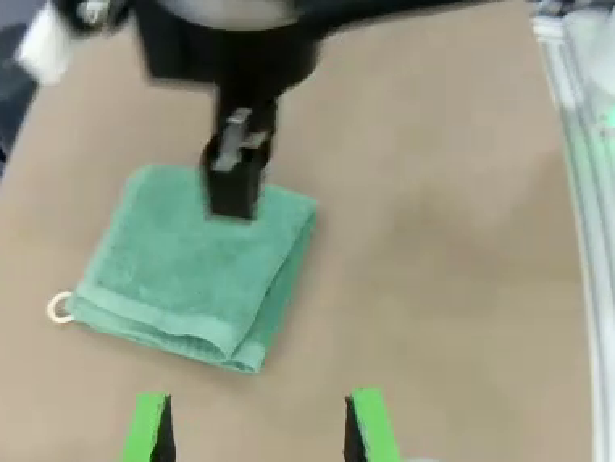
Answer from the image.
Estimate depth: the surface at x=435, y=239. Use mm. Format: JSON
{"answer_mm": 521}

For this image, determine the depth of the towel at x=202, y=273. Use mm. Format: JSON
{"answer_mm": 500}

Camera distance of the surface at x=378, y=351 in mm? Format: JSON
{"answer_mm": 470}

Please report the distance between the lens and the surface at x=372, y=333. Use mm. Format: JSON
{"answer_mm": 478}

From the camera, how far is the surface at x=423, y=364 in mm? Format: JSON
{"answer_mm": 463}

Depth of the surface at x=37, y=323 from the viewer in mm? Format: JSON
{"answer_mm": 487}

